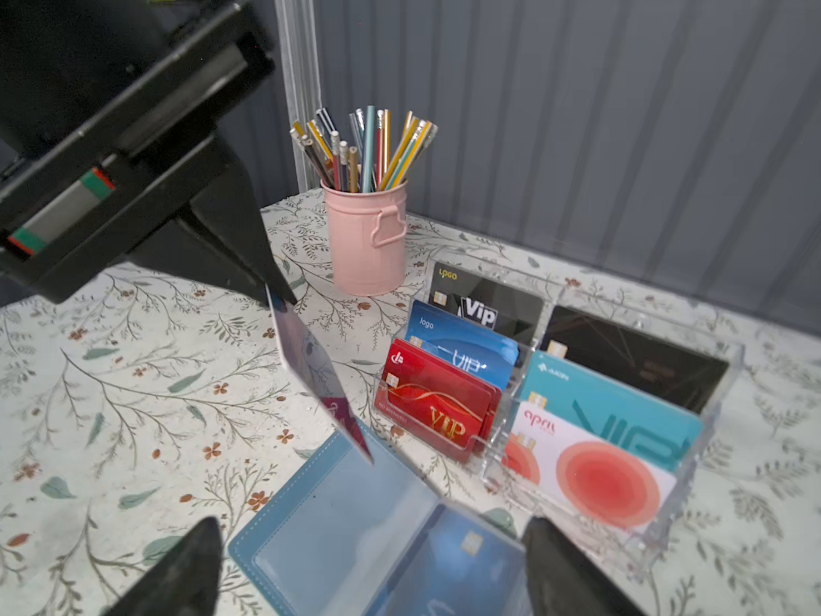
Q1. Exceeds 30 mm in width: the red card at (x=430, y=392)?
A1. yes

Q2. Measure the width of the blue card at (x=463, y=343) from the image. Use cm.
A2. 3.2 cm

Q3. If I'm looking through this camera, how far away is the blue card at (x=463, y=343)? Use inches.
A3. 10.9 in

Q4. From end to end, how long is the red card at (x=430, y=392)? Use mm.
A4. 91 mm

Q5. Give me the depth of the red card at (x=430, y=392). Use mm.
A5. 281 mm

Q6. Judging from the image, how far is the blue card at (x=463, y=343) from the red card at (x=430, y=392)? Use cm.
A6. 4.2 cm

